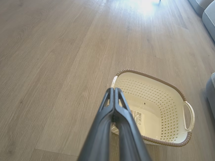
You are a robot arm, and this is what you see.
Euclidean point (88, 18)–the basket at (182, 97) (centimeters): 78.0
point (182, 18)/the basket at (182, 97) farther from lens: point (182, 18)
proximity winner point (207, 117) vs point (142, 118): point (142, 118)
point (20, 99) depth (centimeters): 48.1
camera range to point (21, 59) (centimeters): 57.2
point-to-point distance point (162, 31)–point (207, 117) (centimeters): 74.2
measured depth of point (88, 18) (centimeters): 84.8
point (162, 31) depth (from camera) (centimeters): 99.3
